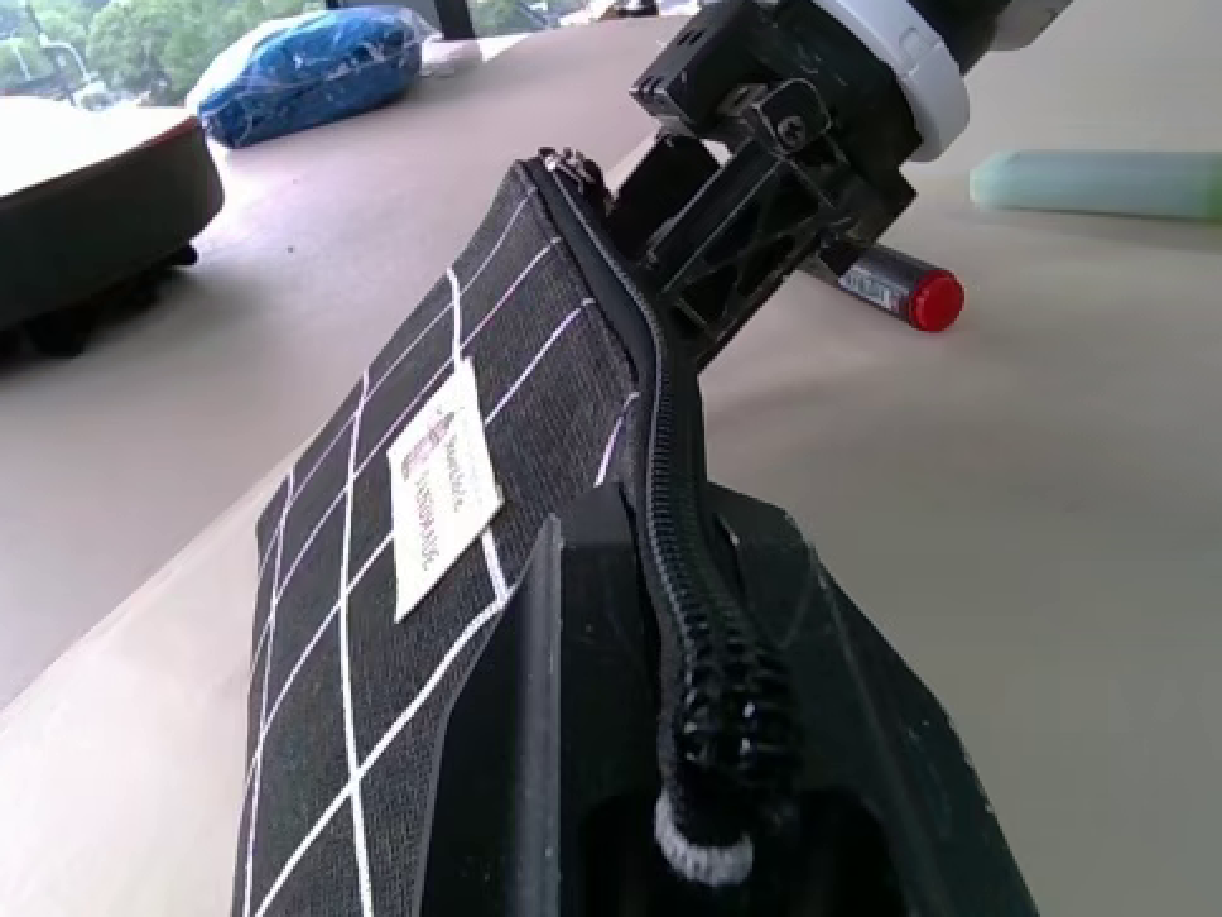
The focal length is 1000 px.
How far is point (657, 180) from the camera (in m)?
0.208
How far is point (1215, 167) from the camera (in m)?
0.304
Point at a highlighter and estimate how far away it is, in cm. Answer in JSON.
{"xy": [1170, 185], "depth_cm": 31.1}
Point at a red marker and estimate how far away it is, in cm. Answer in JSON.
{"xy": [892, 286], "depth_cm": 29.1}
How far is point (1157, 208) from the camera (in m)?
0.315
